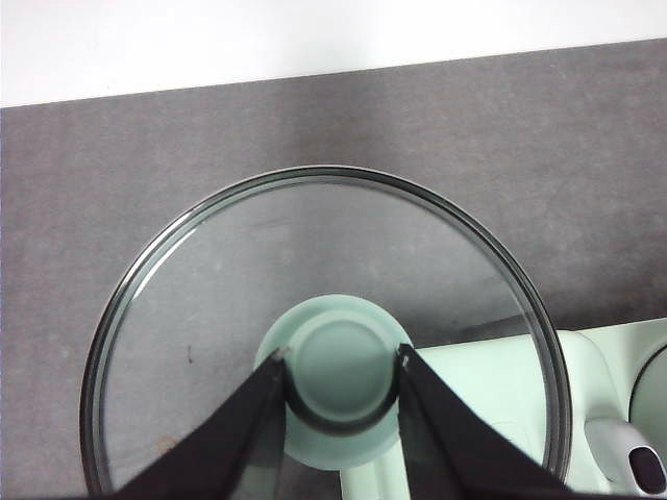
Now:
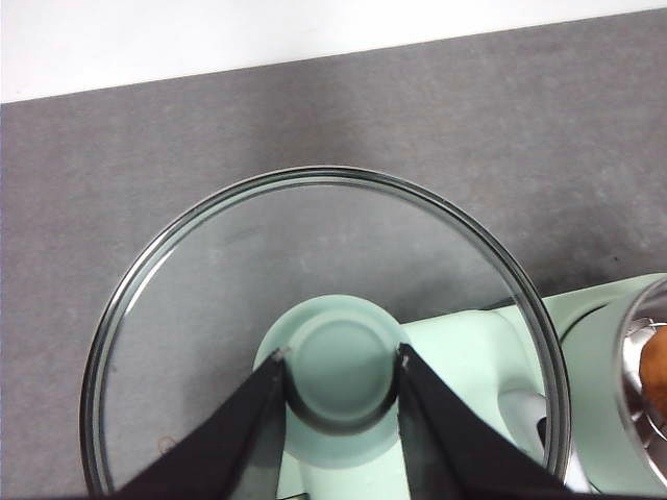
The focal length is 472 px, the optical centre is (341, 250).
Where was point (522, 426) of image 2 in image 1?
[612, 456]
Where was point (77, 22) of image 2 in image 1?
[171, 22]
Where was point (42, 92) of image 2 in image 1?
[127, 88]
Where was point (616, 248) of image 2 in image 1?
out of view
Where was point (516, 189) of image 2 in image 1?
[594, 208]
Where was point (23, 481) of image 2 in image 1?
hidden
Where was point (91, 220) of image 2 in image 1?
[170, 215]
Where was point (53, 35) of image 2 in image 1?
[147, 34]
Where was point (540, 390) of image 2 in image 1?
[627, 419]
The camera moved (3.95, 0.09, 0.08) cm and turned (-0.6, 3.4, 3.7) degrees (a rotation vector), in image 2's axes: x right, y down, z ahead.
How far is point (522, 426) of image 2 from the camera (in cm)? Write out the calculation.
In image 1: (612, 456)
Lens distortion: small
Corrected for the turn = (612, 456) rotated by (0.6, -3.4, -3.7) degrees = (587, 427)
Parallax in x = 587 - 522 = 65 px
Pixels from centre = 587 - 341 = 246 px
Depth = (focal length · move right - pixels from centre · move ahead) / parallax = (472 · 3.95 - 246 · 0.08) / 65 = (1864.4 - 19.68) / 65 = 1844.72 / 65 = 28.4 cm
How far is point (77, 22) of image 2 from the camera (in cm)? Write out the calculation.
In image 1: (171, 22)
Lens distortion: small
Corrected for the turn = (171, 22) rotated by (0.6, -3.4, -3.7) degrees = (123, 23)
Parallax in x = 123 - 77 = 46 px
Pixels from centre = 123 - 341 = -218 px
Depth = (focal length · move right - pixels from centre · move ahead) / parallax = (472 · 3.95 - (-218) · 0.08) / 46 = (1864.4 - (-17.44)) / 46 = 1881.84 / 46 = 40.9 cm
